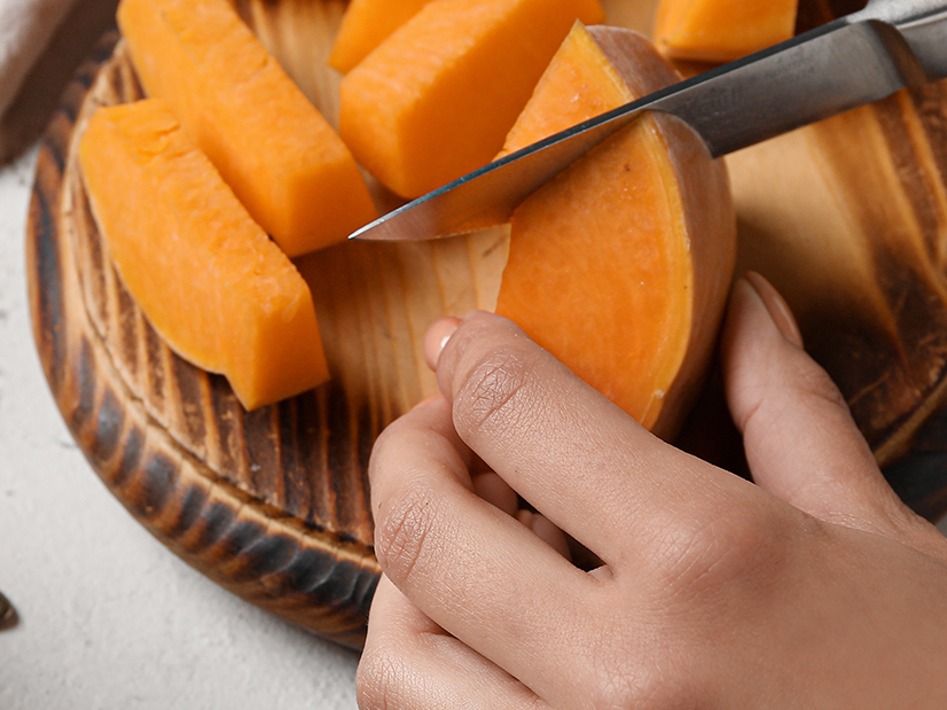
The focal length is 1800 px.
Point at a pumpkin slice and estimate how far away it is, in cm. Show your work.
Location: (621, 235)
Opposite edges: (595, 30), (652, 430)
Span in pixels = sqrt((652 - 595)**2 + (430 - 30)**2) = 404 px
True span ~ 6.5 cm
Depth = focal length * true span / span in pixels = 1800 * 6.5 / 404 = 29.0 cm
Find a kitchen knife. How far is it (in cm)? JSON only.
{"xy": [933, 17], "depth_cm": 30.1}
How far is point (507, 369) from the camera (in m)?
0.26
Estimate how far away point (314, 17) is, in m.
0.37
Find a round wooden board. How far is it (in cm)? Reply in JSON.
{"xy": [805, 202], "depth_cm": 34.4}
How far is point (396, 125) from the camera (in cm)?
32.4
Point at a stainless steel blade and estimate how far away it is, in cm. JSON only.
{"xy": [728, 102], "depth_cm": 30.0}
